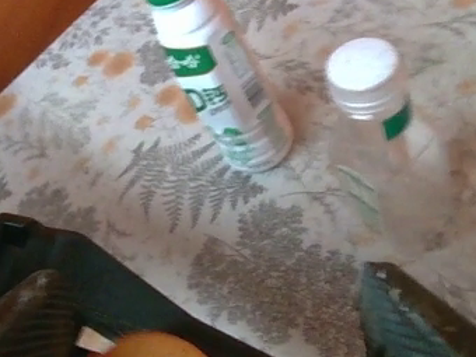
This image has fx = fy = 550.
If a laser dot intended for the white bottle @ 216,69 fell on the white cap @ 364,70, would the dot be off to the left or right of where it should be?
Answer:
right
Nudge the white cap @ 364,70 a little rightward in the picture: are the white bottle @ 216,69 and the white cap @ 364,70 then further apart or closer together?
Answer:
further apart
